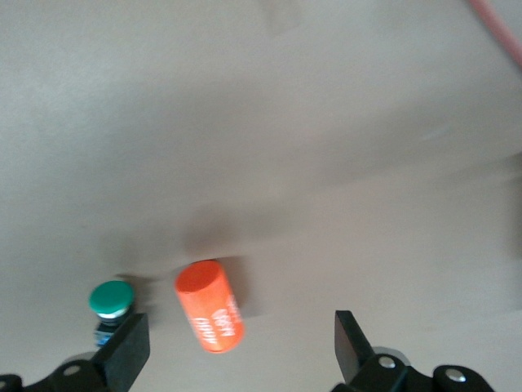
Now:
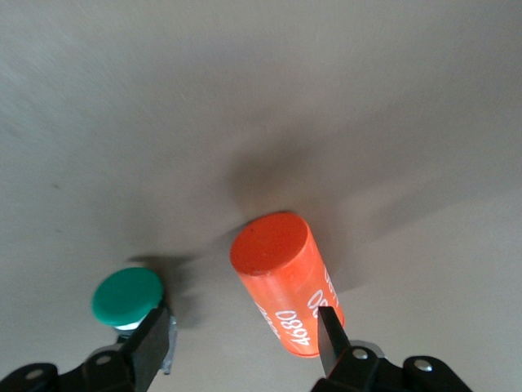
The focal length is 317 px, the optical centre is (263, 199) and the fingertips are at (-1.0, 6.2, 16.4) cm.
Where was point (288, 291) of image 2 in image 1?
[203, 306]
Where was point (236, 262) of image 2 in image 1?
[177, 284]
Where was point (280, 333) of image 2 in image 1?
[197, 333]
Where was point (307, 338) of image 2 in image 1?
[215, 338]
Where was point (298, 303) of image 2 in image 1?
[209, 314]
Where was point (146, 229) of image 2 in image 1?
[130, 258]
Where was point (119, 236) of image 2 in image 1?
[113, 260]
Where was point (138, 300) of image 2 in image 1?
[117, 300]
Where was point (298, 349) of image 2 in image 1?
[209, 345]
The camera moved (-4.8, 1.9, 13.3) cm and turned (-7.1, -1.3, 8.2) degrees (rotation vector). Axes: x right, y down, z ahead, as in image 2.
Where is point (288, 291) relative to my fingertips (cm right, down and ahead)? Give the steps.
Match in image 1: (203, 306)
Lens distortion: small
With the camera's turn undone = (203, 306) rotated by (7.1, 1.3, -8.2) degrees = (225, 270)
Shift in x = 225 − 288 = -63 px
Pixels from centre = 225 − 263 = -38 px
Depth = (focal length × move right − pixels from centre × move ahead) ÷ shift = (317 × (-4.8) − (-38) × 13.3) ÷ (-63) = (-1521.6 − (-505.4)) ÷ (-63) = -1016.2 ÷ (-63) = 16.1 cm
Right of the camera = (x − centre x) × depth ÷ focal length = (288 − 263) × 16.1 ÷ 317 = 1.3 cm
Down from the camera = (y − centre y) × depth ÷ focal length = (291 − 199) × 16.1 ÷ 317 = 4.7 cm
Offset = (right, down, depth) − fingertips = (1.3, 4.7, 16.1) − (-1.0, 6.2, 16.4) = (2.3, -1.5, -0.3) cm
Between the fingers? maybe
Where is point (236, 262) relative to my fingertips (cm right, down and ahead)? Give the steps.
Match in image 1: (177, 284)
Lens distortion: small
With the camera's turn undone = (177, 284) rotated by (7.1, 1.3, -8.2) degrees = (197, 253)
Shift in x = 197 − 236 = -39 px
Pixels from centre = 197 − 263 = -66 px
Depth = (focal length × move right − pixels from centre × move ahead) ÷ shift = (317 × (-4.8) − (-66) × 13.3) ÷ (-39) = (-1521.6 − (-877.8)) ÷ (-39) = -643.8 ÷ (-39) = 16.5 cm
Right of the camera = (x − centre x) × depth ÷ focal length = (236 − 263) × 16.5 ÷ 317 = -1.4 cm
Down from the camera = (y − centre y) × depth ÷ focal length = (262 − 199) × 16.5 ÷ 317 = 3.3 cm
Offset = (right, down, depth) − fingertips = (-1.4, 3.3, 16.5) − (-1.0, 6.2, 16.4) = (-0.4, -2.9, 0.1) cm
Between the fingers? no
